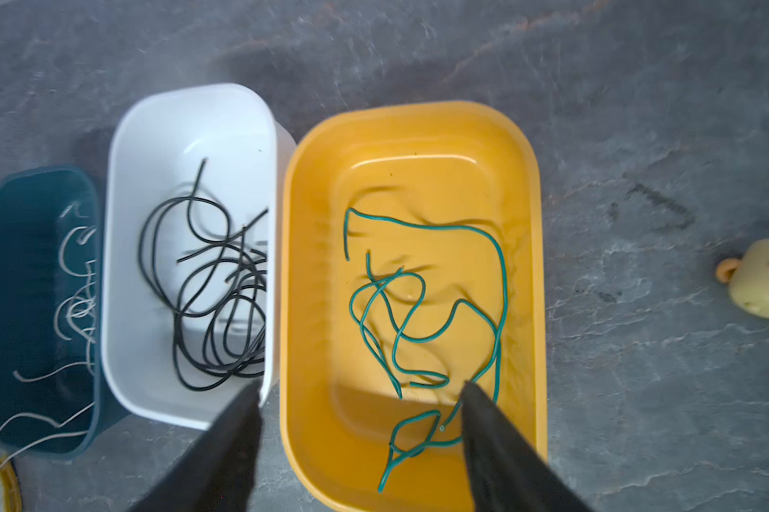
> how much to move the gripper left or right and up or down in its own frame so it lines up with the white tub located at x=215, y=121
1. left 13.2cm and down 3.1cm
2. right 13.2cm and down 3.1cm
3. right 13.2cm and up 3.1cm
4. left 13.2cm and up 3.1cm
4.
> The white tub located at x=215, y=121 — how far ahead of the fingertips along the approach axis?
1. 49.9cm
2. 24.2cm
2.
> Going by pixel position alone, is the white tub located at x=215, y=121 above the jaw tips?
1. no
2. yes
2.
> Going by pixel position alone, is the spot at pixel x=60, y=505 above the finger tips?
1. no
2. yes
1.
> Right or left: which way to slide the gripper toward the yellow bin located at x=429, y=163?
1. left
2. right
2.
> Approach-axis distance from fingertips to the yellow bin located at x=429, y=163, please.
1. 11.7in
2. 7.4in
2.
